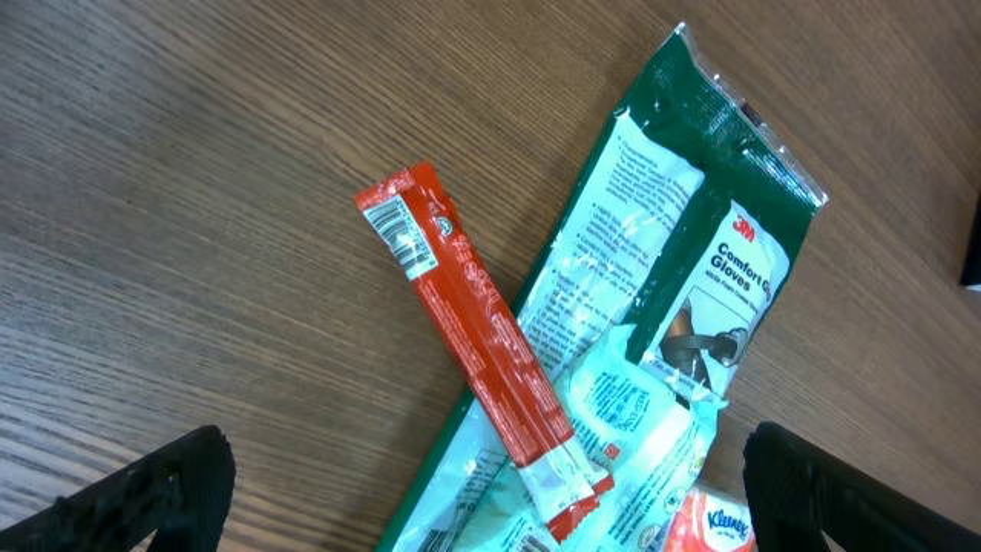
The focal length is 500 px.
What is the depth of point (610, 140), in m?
0.219
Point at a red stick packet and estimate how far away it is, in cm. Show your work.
Position in the image: (406, 207)
Edge pixels: (390, 179), (588, 512)
Size in the image = sqrt((588 - 390)^2 + (512 - 179)^2) = 387 px
True size: about 15.1 cm
Depth = focal length * true size / size in the image = 500 * 15.1 / 387 = 19.5 cm
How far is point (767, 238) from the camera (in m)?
0.249
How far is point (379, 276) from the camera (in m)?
0.197
